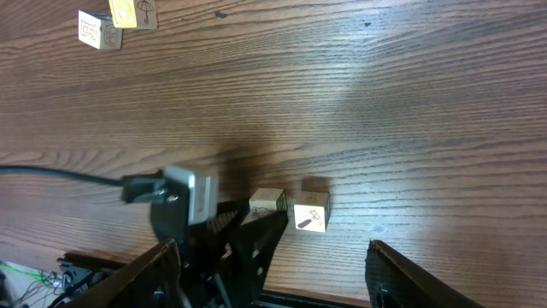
Say whether the hammer-marked block at 312,205 is left of the gripper. (yes/no)
No

How far ahead, along the approach direction, is the hammer-marked block at 312,205 from the gripper fingers in centimetres?
The forward distance from the fingertips along the approach axis to the hammer-marked block at 312,205 is 15.1 centimeters.

